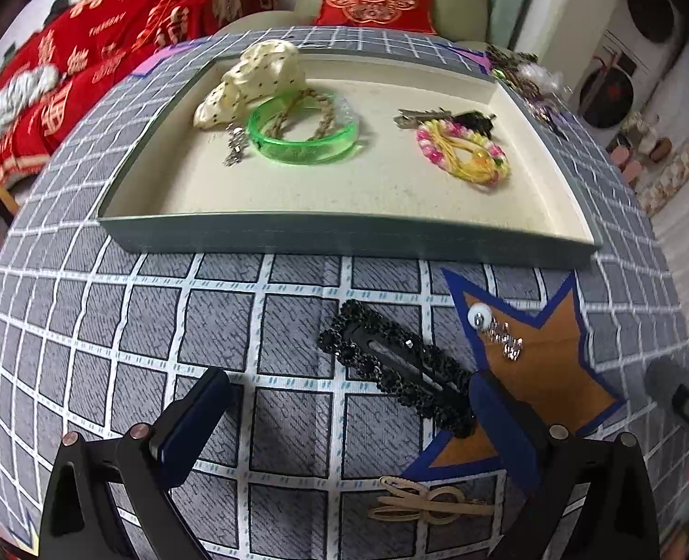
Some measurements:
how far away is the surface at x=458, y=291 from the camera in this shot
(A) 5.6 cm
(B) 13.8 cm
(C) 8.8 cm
(B)
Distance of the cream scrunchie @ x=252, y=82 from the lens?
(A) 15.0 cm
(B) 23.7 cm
(A)
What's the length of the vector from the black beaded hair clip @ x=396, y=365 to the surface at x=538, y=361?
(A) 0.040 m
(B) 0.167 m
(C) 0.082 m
(C)
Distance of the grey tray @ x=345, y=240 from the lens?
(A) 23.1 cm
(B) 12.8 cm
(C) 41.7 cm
(B)
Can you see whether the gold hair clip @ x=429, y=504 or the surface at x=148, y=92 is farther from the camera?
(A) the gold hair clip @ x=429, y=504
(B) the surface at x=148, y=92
(B)
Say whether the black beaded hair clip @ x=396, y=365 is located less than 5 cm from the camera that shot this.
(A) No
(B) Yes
(A)
